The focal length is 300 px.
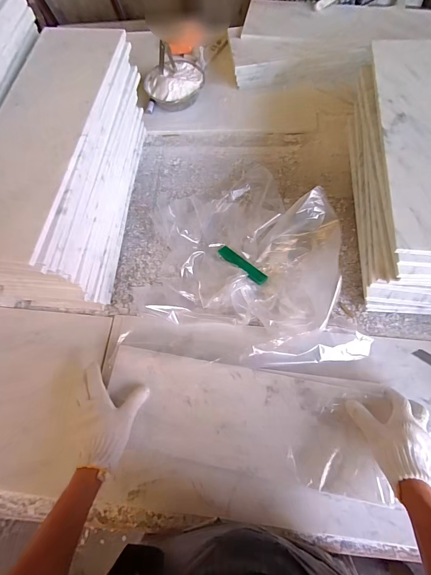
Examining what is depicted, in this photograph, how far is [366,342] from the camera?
0.518 meters

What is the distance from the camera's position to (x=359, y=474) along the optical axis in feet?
1.451

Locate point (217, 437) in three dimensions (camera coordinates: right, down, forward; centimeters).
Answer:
(0.4, 23.9, 47.6)

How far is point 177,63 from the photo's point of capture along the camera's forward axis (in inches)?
30.86

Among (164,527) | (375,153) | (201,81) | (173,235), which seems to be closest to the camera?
(164,527)

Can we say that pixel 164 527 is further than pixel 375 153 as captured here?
No

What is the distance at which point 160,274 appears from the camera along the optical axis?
0.626 m

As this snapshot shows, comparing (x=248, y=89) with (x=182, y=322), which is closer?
(x=182, y=322)

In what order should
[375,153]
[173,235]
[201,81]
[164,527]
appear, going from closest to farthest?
[164,527]
[375,153]
[173,235]
[201,81]

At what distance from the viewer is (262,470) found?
18.17 inches

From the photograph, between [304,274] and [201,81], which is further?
[201,81]

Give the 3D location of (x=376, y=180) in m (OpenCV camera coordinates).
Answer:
(0.280, -0.186, 0.523)

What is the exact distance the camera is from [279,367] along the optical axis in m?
0.504

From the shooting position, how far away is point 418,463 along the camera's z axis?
0.386m

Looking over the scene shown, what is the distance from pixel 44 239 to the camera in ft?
1.273

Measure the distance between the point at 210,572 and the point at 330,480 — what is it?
0.210 m

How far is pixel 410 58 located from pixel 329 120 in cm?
19.6

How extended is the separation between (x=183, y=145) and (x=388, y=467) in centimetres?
75.1

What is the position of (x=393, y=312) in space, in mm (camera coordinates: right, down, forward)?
(327, 45, 551)

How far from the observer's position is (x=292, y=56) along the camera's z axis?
747 millimetres

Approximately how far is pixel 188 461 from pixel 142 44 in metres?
1.006

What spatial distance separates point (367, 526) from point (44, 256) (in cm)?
59.5

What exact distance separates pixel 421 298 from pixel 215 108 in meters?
0.654
